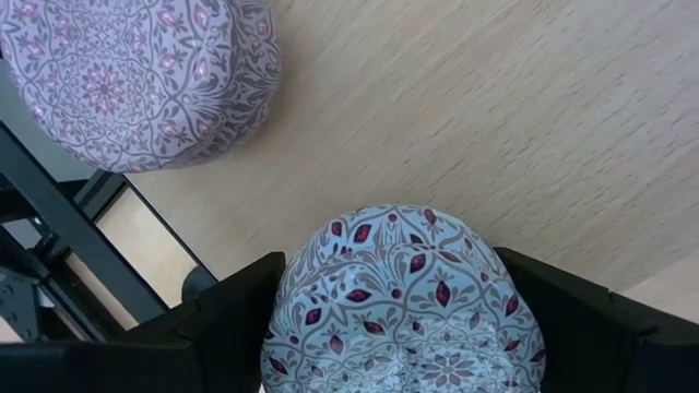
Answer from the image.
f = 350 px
Locate a tin with one point. -> 404,295
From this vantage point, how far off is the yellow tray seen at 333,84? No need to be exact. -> I can't answer that: there isn't a yellow tray in the photo.
How far does the spot at 578,123 sit from the spot at 619,120? No need to be exact. -> Just about 10 millimetres.
